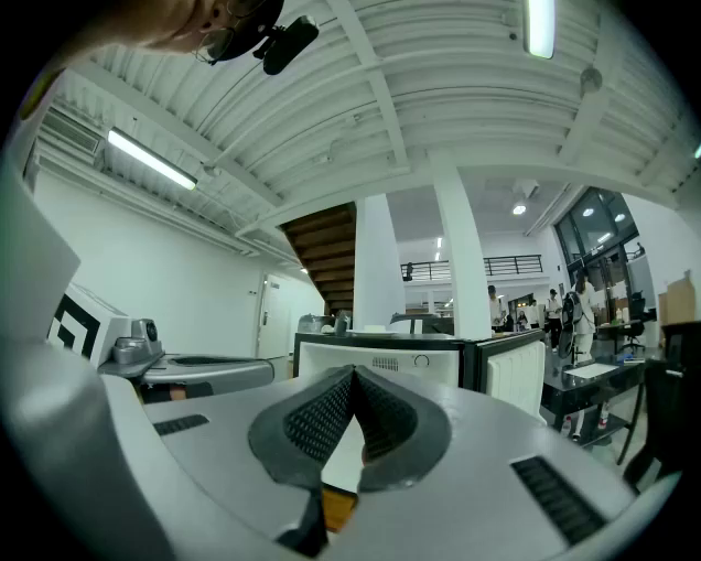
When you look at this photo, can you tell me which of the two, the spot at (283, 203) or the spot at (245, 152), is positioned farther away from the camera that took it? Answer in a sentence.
The spot at (283, 203) is further.
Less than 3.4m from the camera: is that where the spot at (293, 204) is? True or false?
true
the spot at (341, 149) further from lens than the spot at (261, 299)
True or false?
false
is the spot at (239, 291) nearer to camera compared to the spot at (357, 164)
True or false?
false
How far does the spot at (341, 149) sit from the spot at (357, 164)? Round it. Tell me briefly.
Estimated: 0.3m.
